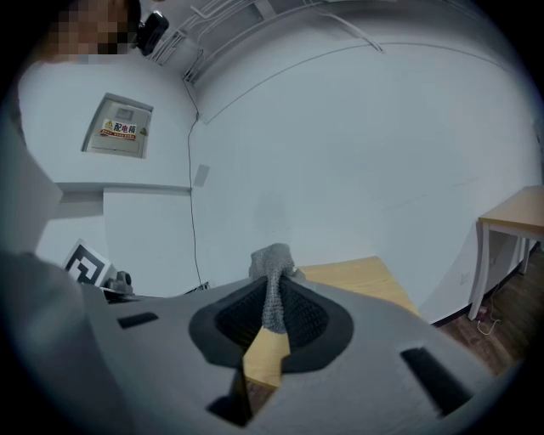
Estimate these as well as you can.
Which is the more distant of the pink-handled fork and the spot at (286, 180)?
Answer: Can't see any pink-handled fork
